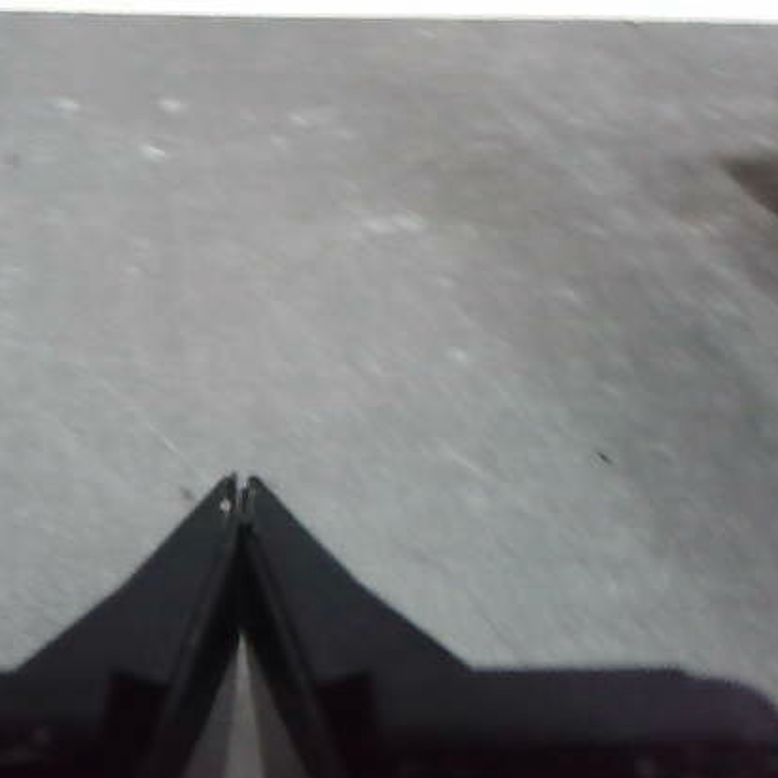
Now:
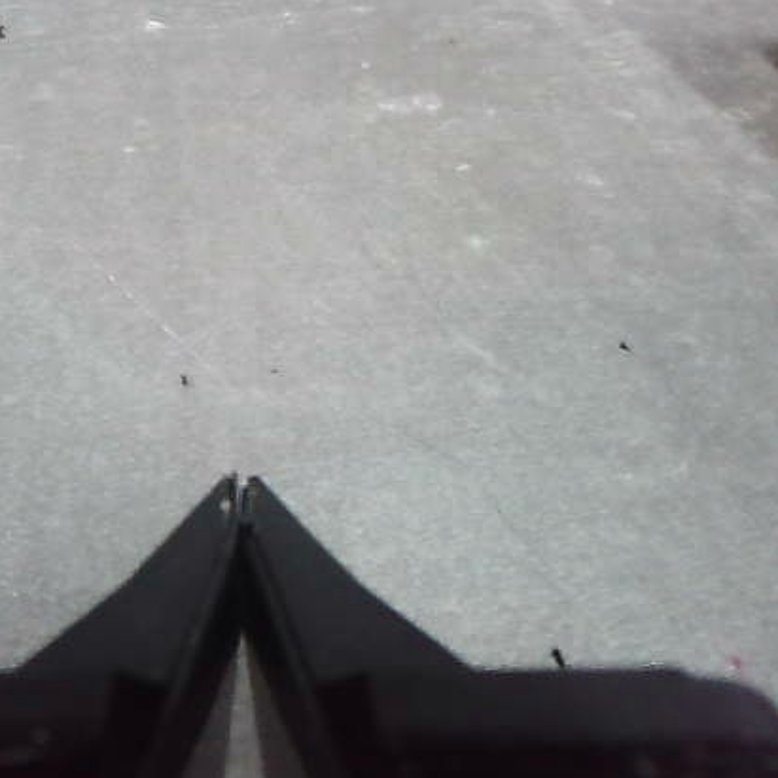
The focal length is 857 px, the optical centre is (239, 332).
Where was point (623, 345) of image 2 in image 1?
[604, 456]
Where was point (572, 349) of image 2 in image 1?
[554, 459]
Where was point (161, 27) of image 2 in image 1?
[161, 154]
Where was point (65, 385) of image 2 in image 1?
[74, 500]
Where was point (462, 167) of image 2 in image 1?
[446, 283]
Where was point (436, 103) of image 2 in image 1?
[419, 221]
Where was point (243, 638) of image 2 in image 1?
on the gripper
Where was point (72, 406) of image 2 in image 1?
[81, 521]
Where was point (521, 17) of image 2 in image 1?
[497, 140]
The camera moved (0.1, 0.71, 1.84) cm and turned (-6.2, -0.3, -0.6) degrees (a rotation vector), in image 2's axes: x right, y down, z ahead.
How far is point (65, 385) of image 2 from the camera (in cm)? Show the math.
In image 1: (74, 500)
Lens distortion: small
Without the rotation = (74, 500) rotated by (6.2, 0.3, 0.6) degrees = (80, 404)
Disparity in y = 404 − 385 = 19 px
Pixels from centre = 404 − 332 = 72 px
Depth = (focal length × move down − pixels from centre × move ahead) / disparity = (857 × 0.71 − 72 × 1.84) / 19 = (608.47 − 132.48) / 19 = 475.99 / 19 = 25.1 cm
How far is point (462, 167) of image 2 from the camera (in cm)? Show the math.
In image 1: (446, 283)
Lens distortion: small
Without the rotation = (446, 283) rotated by (6.2, 0.3, 0.6) degrees = (454, 191)
Disparity in y = 191 − 167 = 24 px
Pixels from centre = 191 − 332 = -141 px
Depth = (focal length × move down − pixels from centre × move ahead) / disparity = (857 × 0.71 − (-141) × 1.84) / 24 = (608.47 − (-259.44)) / 24 = 867.91 / 24 = 36.2 cm
